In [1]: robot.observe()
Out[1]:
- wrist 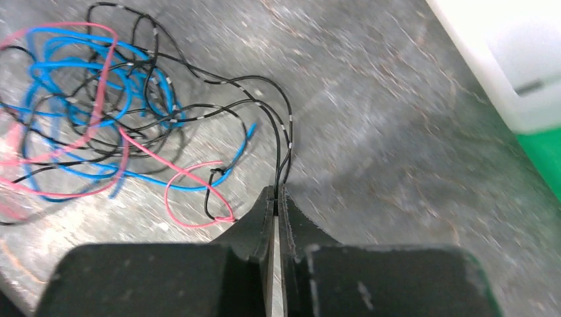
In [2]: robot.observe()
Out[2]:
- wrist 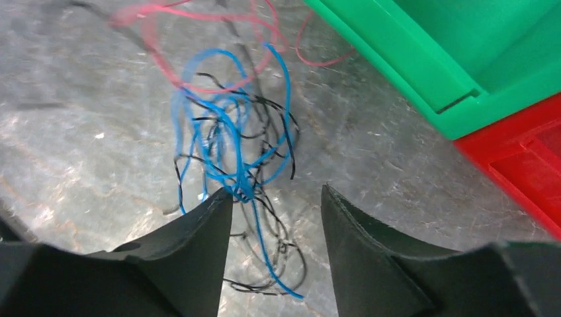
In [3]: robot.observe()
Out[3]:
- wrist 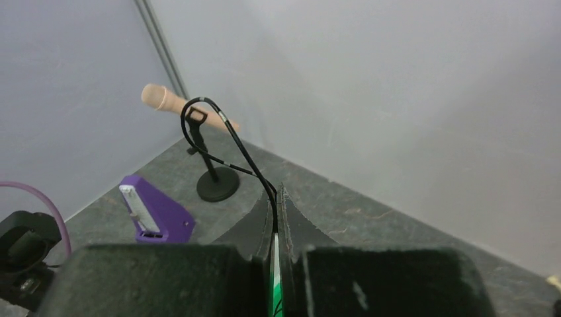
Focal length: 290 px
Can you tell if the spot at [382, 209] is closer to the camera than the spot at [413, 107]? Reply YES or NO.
NO.
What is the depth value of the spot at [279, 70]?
Approximately 61.4 cm.
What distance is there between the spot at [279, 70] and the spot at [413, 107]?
Approximately 28.5 cm.
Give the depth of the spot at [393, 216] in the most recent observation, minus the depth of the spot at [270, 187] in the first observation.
48.0 cm.
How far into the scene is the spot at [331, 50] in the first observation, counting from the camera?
Approximately 13.7 cm.
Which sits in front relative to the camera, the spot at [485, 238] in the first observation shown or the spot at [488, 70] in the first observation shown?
The spot at [488, 70] in the first observation shown.
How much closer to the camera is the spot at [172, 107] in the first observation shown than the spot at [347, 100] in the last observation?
39.2 cm.
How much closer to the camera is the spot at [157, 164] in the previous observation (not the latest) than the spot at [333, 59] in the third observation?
29.2 cm.
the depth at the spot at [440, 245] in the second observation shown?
Approximately 17.6 cm.
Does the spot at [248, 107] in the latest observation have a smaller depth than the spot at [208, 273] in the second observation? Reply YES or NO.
NO.
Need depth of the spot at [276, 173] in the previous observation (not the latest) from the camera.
Approximately 19.4 cm.
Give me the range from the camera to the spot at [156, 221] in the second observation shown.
Approximately 22.3 cm.
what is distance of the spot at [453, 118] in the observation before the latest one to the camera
Approximately 13.0 cm.
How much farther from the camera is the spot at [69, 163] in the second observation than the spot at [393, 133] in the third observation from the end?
9.4 cm.
